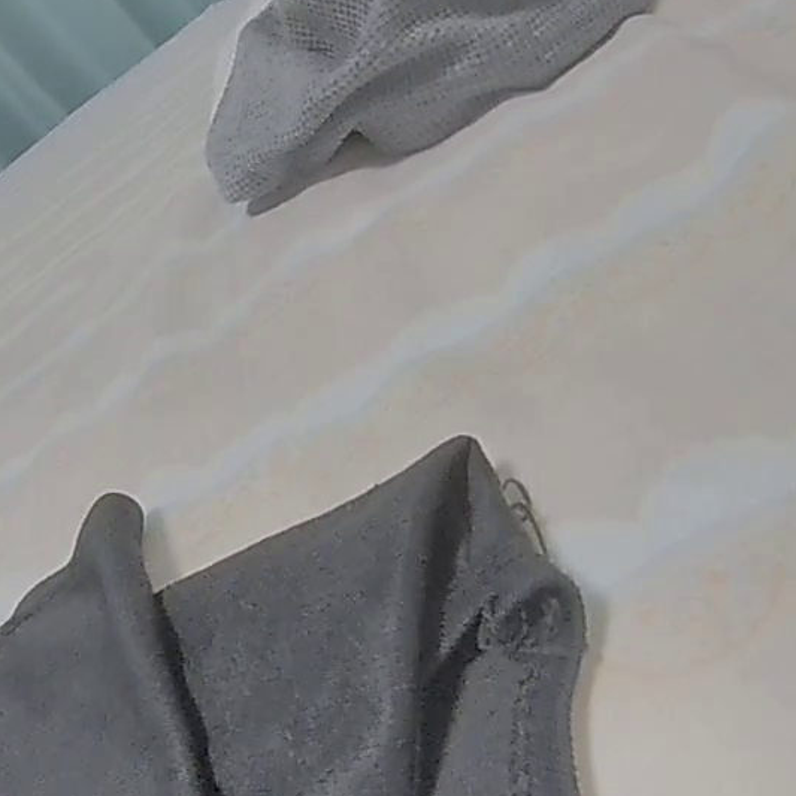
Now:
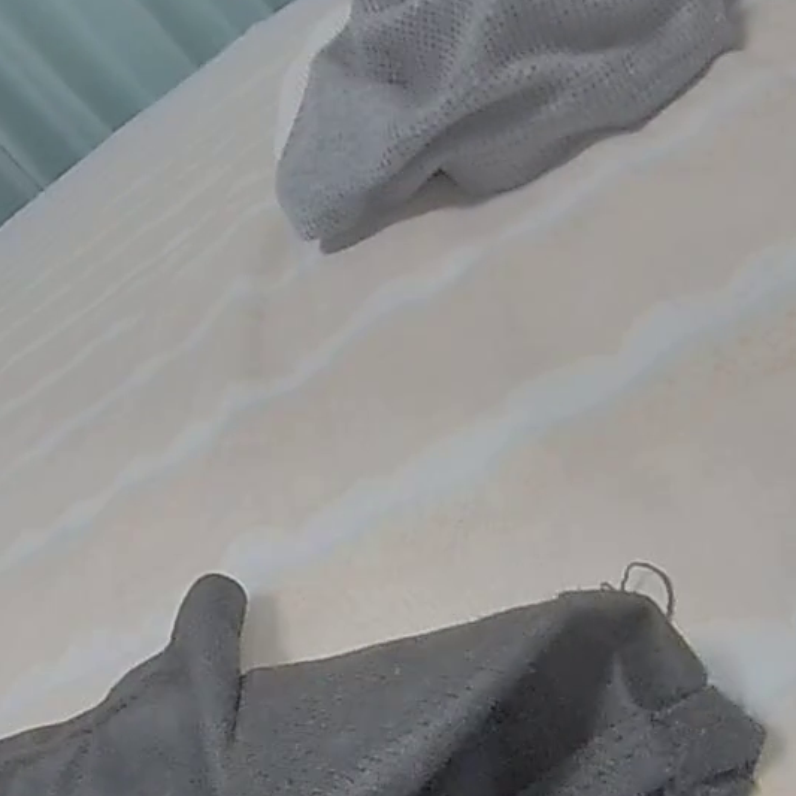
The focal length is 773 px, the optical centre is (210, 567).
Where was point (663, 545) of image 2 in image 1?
[525, 454]
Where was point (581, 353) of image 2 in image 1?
[466, 291]
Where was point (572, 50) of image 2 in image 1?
[478, 13]
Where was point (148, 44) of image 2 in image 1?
[109, 27]
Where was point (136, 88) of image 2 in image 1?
[94, 71]
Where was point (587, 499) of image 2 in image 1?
[459, 420]
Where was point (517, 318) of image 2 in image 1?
[413, 264]
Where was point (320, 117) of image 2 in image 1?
[245, 85]
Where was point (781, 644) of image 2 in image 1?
[628, 537]
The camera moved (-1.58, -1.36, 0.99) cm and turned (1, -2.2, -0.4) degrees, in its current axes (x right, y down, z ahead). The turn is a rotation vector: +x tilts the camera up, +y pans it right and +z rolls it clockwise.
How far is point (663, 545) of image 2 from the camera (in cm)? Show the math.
In image 1: (525, 454)
Lens distortion: too large to triangulate
Depth ≈ 12.2 cm
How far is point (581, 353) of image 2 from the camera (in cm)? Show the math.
In image 1: (466, 291)
Lens distortion: too large to triangulate
Depth ≈ 16.1 cm
